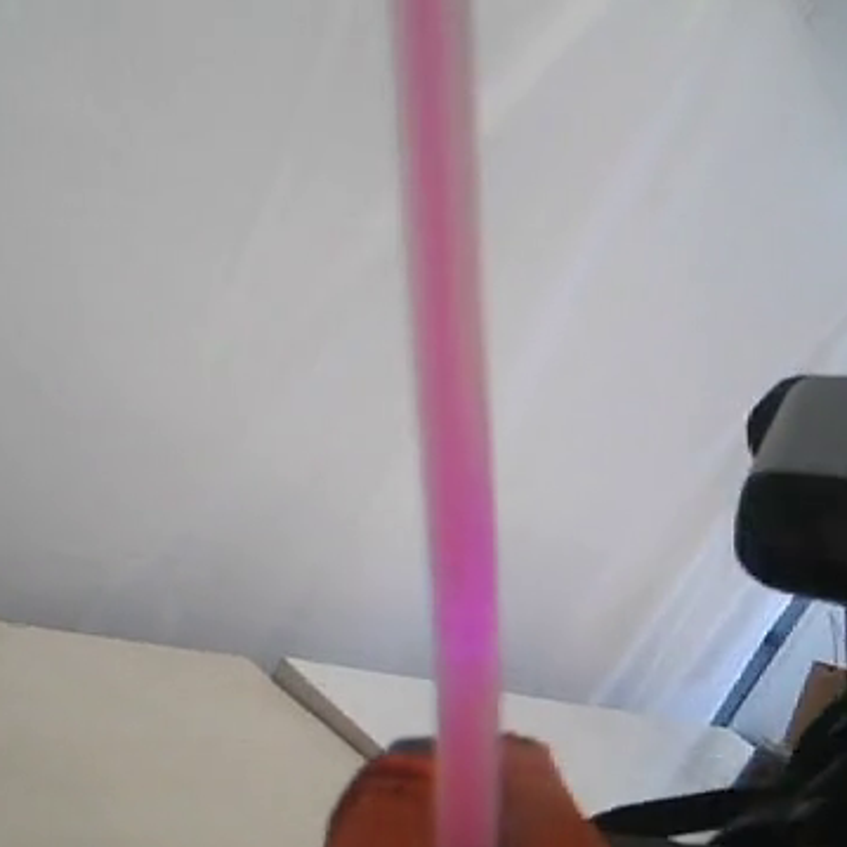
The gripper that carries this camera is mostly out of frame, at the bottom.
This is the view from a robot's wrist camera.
In the plane normal to the approach direction, the tool must move to align with the thin pink stick by 0.002 m left and 0.018 m up.
